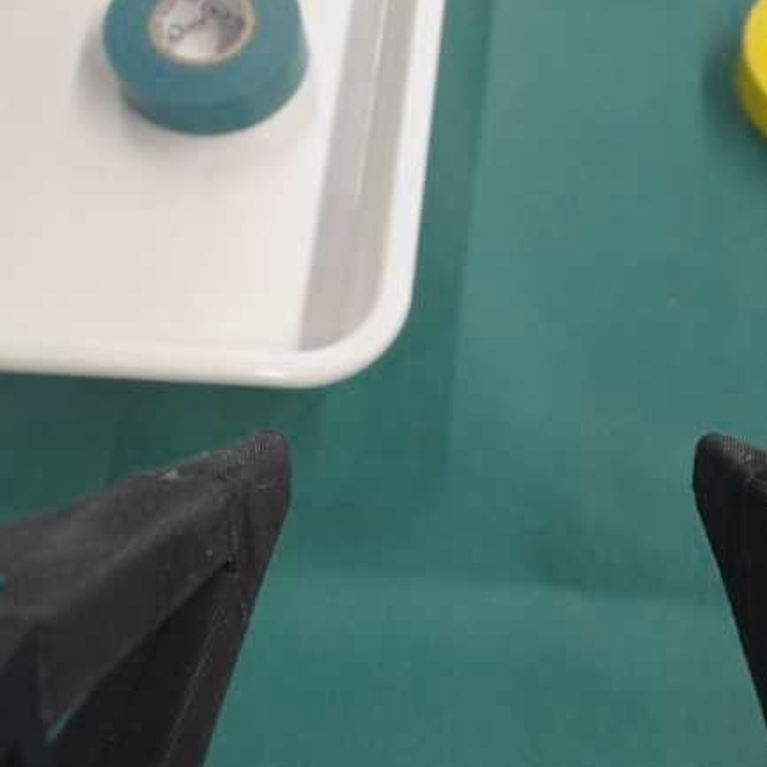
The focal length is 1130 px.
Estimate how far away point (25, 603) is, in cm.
9.4
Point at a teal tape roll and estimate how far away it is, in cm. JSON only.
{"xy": [206, 66], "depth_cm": 39.3}
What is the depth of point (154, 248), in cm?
38.6
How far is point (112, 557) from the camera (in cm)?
10.6
